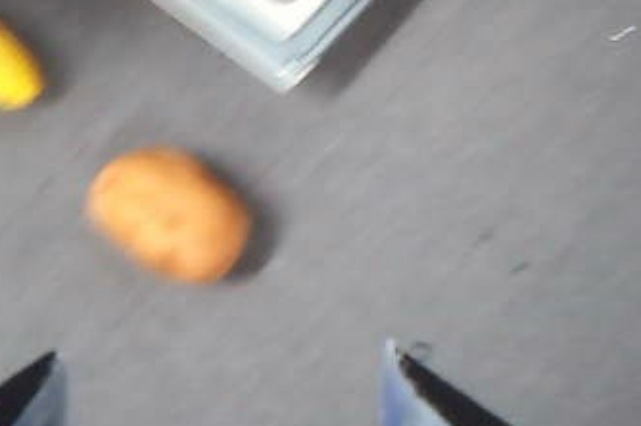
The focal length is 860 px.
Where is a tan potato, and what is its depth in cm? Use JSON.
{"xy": [160, 204], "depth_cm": 45.3}
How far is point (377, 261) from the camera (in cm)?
48.2
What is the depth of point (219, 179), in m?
0.512
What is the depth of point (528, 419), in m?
0.445
